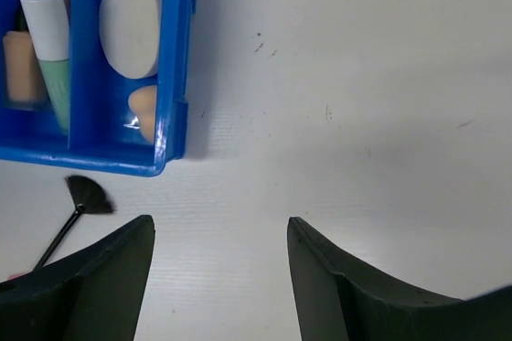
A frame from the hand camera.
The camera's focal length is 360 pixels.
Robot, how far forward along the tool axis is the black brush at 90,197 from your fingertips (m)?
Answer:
0.140m
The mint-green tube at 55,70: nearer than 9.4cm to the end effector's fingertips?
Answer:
no
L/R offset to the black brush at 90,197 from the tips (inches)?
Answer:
5.6in to the left
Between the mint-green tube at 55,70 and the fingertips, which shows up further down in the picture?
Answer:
the fingertips
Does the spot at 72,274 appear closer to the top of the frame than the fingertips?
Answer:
no
